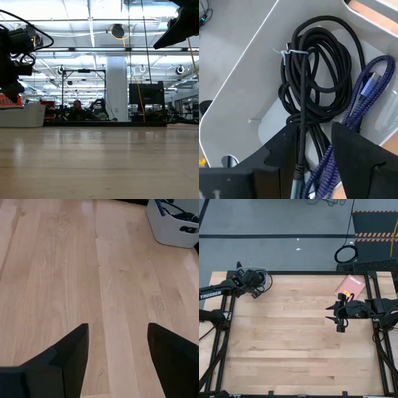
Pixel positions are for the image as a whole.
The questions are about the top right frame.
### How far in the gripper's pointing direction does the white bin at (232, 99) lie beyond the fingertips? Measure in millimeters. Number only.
76

